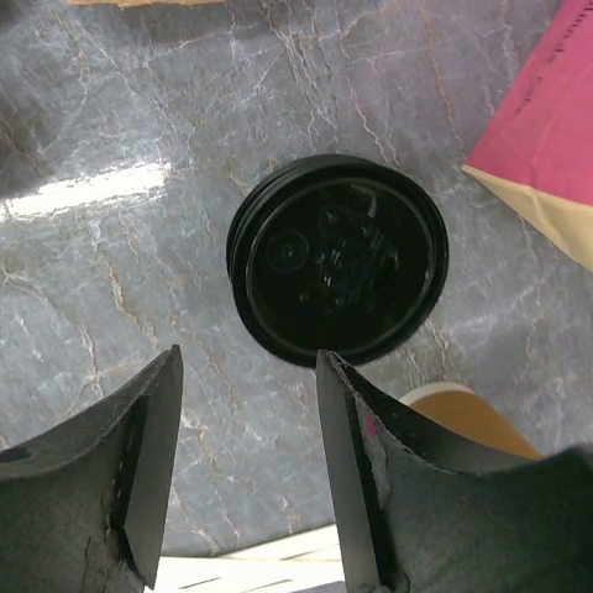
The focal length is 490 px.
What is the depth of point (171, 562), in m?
0.339
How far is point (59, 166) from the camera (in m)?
0.217
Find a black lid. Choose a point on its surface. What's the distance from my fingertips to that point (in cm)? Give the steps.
Where the fingertips would meet: pixel (248, 365), depth ≈ 14.9 cm
Black lid: pixel (337, 247), depth ≈ 20.9 cm
Ahead = object depth - fingertip depth = 20.9 - 14.9 = 6.0 cm
Right of the fingertips ≈ 3.8 cm
Down from the fingertips ≈ -4.2 cm
Straight-line distance = √(ahead² + right² + down²) = √(6.0² + 3.8² + (-4.2)²) = 8.3 cm
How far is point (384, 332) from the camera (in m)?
0.213
